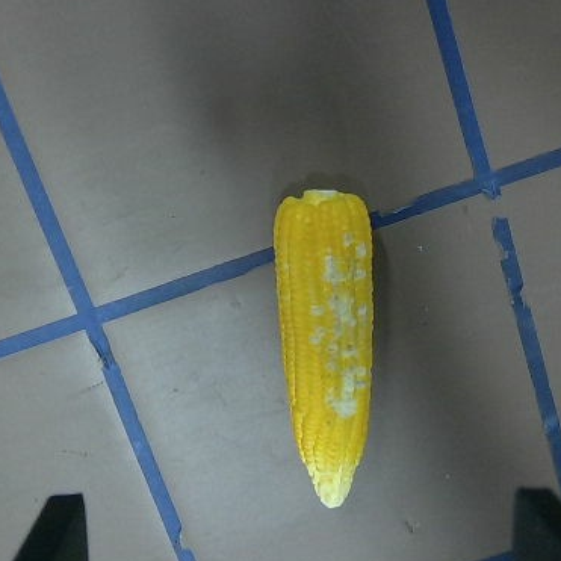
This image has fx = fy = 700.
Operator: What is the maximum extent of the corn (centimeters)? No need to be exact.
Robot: 18
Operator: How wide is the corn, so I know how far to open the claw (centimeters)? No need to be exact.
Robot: 5
